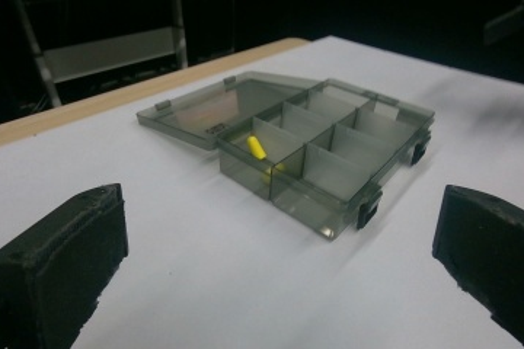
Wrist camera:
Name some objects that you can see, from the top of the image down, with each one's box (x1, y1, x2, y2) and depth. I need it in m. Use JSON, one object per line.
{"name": "gray plastic compartment box", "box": [137, 73, 434, 240], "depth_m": 0.268}
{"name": "yellow earplug", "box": [247, 135, 266, 160], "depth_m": 0.312}

